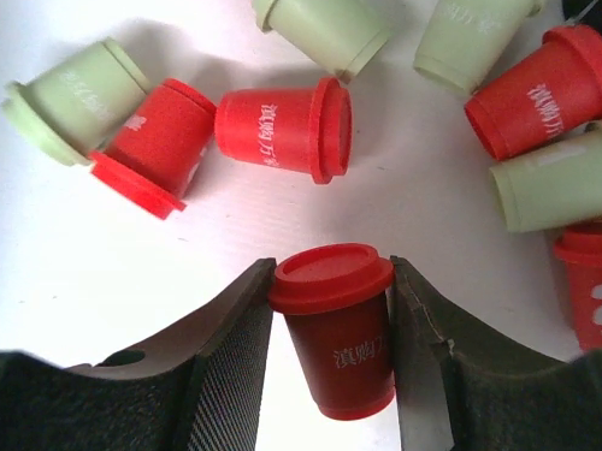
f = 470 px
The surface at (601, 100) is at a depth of 13.9 centimetres.
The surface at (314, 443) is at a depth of 18.1 centimetres.
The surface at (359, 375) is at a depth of 12.6 centimetres.
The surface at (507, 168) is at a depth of 15.2 centimetres.
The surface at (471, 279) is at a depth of 17.3 centimetres.
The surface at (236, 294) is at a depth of 11.3 centimetres.
